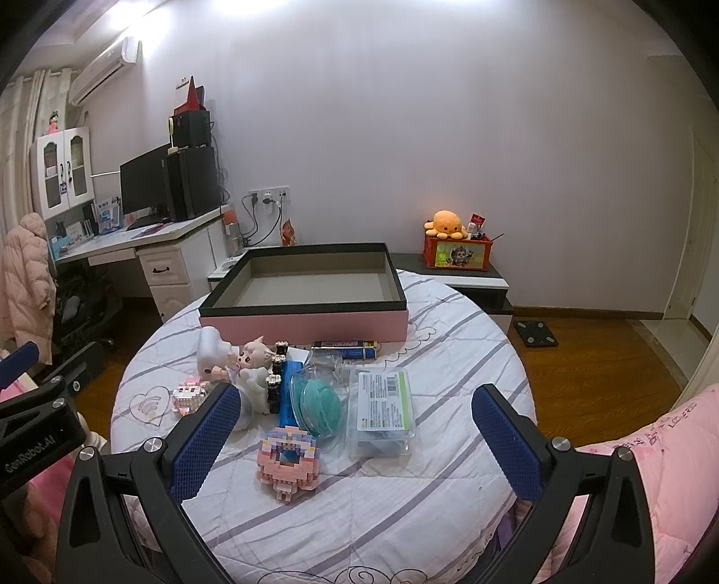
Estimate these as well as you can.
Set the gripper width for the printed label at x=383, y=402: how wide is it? 4.6 cm
